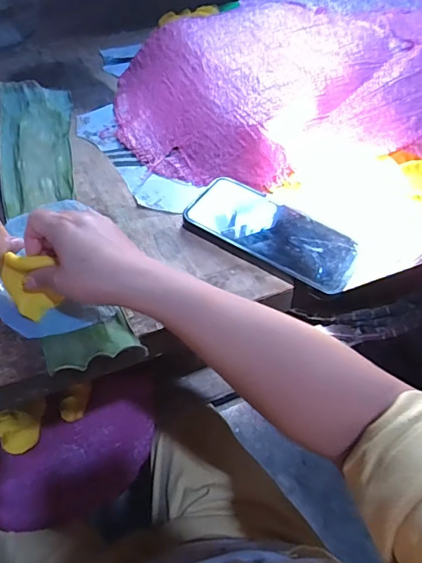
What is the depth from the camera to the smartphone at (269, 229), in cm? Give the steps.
Edge pixels: (194, 200), (350, 277)
True size across the line of sight ~ 17.2 cm
Apparent size = sqrt((350 - 194)**2 + (277 - 200)**2) = 174 px
Focal length ~ 440 px
Depth = focal length * true size / apparent size = 440 * 17.2 / 174 = 43.5 cm
